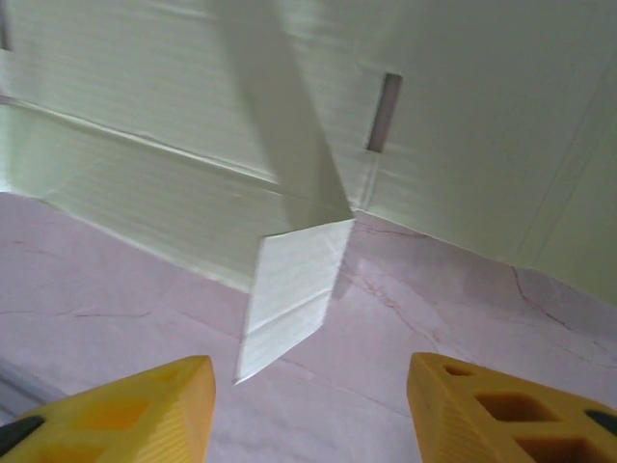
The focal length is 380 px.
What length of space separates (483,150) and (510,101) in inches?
0.49

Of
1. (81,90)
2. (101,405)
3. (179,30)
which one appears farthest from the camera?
(81,90)

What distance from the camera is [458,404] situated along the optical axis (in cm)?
6.5

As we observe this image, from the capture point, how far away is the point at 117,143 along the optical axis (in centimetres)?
13.7

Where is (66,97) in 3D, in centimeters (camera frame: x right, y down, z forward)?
(-8.9, -5.0, 14.0)

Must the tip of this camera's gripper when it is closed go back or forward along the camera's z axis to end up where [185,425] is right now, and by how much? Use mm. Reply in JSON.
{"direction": "back", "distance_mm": 19}

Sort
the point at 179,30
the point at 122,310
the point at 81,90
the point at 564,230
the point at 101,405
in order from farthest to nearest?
1. the point at 122,310
2. the point at 81,90
3. the point at 179,30
4. the point at 564,230
5. the point at 101,405

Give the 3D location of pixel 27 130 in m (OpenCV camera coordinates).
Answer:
(-0.113, -0.042, 0.153)

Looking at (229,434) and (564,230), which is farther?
(229,434)

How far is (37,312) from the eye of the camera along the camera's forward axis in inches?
7.77

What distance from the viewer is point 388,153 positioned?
0.338 ft

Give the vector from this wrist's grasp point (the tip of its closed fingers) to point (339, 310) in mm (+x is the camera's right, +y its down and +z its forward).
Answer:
(10, -9, 34)

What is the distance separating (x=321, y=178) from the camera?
4.44 inches

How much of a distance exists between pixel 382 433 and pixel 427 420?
6.8cm

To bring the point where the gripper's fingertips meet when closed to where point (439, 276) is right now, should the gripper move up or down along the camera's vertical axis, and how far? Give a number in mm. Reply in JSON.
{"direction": "up", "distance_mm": 22}

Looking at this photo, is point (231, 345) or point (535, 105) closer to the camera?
point (535, 105)

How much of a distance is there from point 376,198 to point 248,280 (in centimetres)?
5.5

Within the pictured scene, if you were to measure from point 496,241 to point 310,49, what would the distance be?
0.234ft

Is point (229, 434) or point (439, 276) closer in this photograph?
point (439, 276)

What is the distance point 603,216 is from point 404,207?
0.153 ft

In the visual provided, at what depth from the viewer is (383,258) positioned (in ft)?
0.37

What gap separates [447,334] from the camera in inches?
4.50

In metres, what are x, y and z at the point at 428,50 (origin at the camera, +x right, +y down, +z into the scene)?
(0.030, -0.044, 0.091)

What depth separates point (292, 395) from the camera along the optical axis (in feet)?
0.49

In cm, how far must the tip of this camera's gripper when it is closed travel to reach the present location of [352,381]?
4.8

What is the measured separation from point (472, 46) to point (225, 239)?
0.306 ft

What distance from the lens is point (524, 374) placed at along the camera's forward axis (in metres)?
0.11
